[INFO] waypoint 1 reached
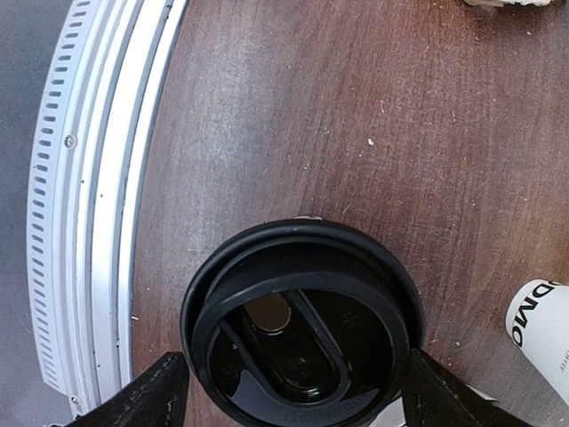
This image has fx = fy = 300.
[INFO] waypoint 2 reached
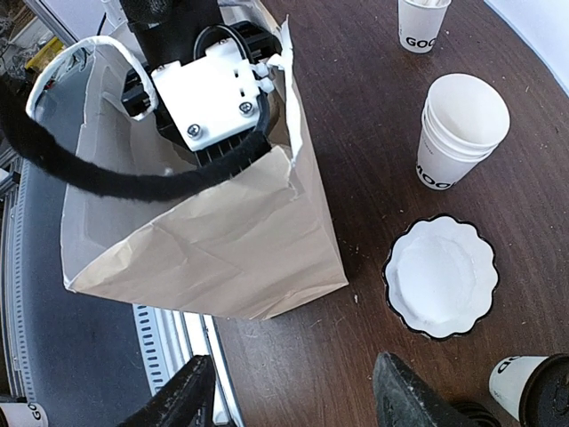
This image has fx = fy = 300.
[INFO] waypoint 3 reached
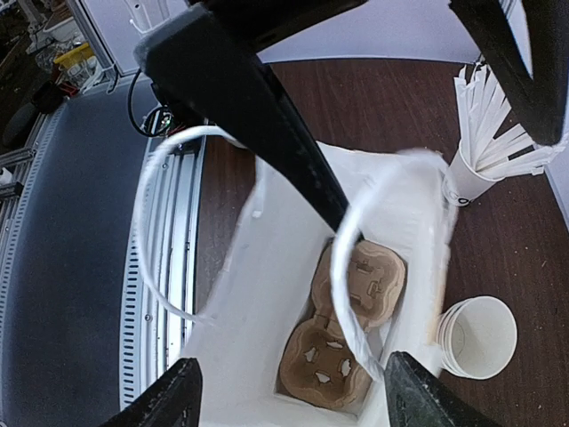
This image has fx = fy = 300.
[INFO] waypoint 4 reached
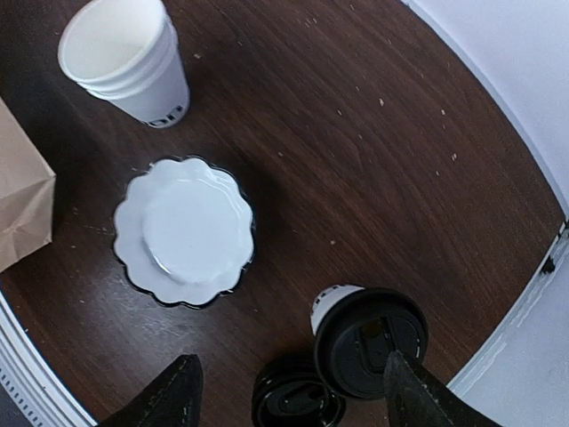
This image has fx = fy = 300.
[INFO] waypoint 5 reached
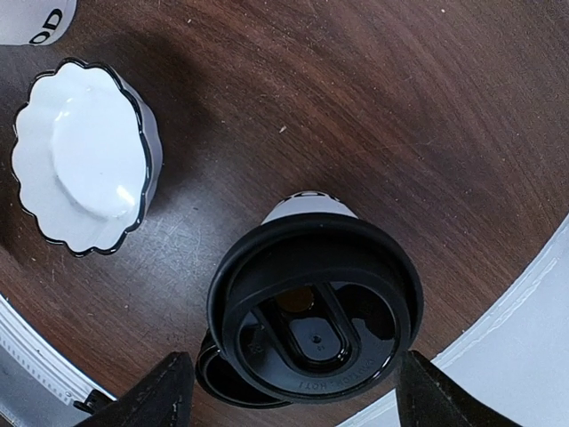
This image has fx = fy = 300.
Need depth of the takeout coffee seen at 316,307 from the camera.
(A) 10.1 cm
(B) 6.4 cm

A

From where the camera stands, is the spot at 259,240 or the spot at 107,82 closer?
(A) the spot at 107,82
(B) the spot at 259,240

B

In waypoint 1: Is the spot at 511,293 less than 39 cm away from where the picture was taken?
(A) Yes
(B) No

A

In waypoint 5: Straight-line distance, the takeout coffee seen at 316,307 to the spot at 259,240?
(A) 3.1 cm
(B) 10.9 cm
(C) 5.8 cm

A

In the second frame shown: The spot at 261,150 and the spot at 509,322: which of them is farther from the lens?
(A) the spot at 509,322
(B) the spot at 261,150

A

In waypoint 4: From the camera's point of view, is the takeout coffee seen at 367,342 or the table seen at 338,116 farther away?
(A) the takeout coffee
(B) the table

B

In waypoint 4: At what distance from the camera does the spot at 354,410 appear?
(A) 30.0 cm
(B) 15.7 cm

A

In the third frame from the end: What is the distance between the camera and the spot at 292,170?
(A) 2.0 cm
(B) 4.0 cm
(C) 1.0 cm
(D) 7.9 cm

D

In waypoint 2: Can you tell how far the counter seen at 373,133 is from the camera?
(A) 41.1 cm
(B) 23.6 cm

A

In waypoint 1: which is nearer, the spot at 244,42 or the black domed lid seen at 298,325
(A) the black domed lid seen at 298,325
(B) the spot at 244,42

A

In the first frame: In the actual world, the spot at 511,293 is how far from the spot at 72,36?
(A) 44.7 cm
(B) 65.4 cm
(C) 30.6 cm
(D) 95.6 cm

A

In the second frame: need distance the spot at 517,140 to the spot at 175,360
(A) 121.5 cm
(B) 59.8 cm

B

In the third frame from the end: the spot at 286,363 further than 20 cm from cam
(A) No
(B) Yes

B

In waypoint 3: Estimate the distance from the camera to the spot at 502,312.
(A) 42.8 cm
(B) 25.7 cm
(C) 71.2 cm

B

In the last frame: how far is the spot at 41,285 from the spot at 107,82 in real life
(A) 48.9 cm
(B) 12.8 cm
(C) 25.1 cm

C

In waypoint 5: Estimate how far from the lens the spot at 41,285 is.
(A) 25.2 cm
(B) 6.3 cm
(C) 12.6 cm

A

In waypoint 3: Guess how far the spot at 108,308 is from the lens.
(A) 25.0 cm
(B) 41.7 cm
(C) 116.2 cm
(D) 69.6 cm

B

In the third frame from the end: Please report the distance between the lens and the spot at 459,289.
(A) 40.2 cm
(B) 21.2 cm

A

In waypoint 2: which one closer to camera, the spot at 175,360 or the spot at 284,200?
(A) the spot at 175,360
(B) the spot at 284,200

B

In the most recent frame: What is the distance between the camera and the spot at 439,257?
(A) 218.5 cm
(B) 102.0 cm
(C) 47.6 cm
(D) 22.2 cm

D

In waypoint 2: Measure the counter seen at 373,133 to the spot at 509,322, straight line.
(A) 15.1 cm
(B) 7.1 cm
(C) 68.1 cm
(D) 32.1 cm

D

